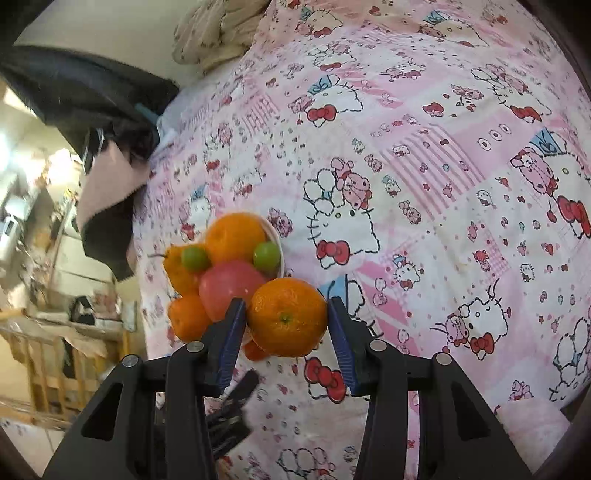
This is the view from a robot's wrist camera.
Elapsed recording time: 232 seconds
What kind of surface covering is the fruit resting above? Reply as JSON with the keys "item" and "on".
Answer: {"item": "fruit", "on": "pink cartoon-print cloth"}
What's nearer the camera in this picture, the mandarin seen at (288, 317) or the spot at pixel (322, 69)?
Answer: the mandarin seen at (288, 317)
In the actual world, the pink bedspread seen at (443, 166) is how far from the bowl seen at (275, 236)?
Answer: 215 millimetres
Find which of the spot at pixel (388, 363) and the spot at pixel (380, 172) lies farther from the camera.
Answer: the spot at pixel (380, 172)
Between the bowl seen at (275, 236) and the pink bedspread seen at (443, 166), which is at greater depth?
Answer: the bowl
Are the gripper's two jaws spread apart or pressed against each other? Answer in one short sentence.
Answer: The two jaws are spread apart.
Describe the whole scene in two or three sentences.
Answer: A black gripper reaches over a pink cloth printed with white cartoon cats, red bows and hearts. Between its jaws is an orange, beside a group of other orange, pink and green fruits. On the left, a tilted view of a cluttered room shows wooden furniture and dark fabric.
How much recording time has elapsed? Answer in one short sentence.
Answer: The elapsed recording time is 232 seconds.
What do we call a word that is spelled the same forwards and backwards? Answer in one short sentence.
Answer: It is called a palindrome.
